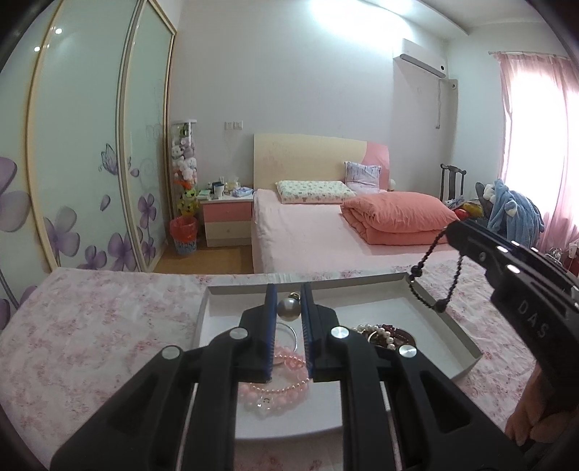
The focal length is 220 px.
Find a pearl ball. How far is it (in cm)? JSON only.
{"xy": [288, 308], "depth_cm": 11.9}
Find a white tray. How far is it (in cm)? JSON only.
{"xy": [452, 326], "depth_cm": 22.6}
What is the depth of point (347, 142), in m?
2.088
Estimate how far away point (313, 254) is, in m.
1.095
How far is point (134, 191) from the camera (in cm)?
128.7
